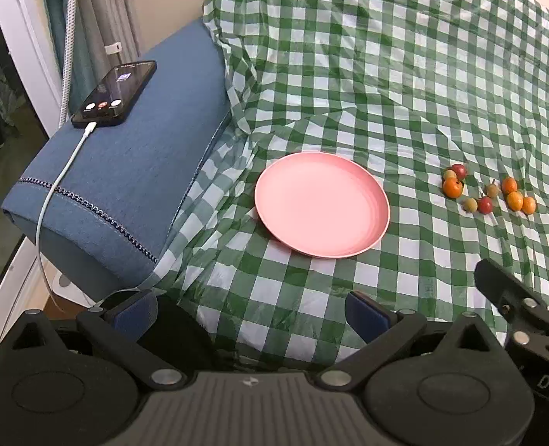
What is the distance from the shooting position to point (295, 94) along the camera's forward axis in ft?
1.938

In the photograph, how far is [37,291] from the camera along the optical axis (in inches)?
29.97

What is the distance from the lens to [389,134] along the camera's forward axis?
0.541 metres

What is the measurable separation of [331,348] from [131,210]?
268 millimetres

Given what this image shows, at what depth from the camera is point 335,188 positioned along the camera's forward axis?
1.453 feet

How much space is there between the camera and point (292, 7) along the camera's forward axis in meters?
0.531

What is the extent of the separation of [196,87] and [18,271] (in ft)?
3.051

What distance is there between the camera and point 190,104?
373mm

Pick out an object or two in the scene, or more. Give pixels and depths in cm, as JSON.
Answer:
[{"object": "bare pink plate", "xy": [321, 204], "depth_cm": 42.5}, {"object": "phone", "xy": [115, 94], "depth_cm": 30.3}, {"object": "blue cushion", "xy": [125, 181], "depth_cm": 26.5}]

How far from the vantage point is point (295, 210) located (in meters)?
0.414

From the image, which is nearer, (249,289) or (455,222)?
(249,289)

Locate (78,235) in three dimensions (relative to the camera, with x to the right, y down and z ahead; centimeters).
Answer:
(-17.6, 1.1, 21.5)

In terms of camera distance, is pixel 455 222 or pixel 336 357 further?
pixel 455 222

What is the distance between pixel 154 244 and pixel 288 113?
39.7 cm

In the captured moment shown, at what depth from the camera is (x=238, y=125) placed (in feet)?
1.560

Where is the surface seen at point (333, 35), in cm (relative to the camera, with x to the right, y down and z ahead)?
(14.4, -43.2, 55.8)

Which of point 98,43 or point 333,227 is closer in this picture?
point 333,227

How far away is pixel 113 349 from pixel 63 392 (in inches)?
0.90
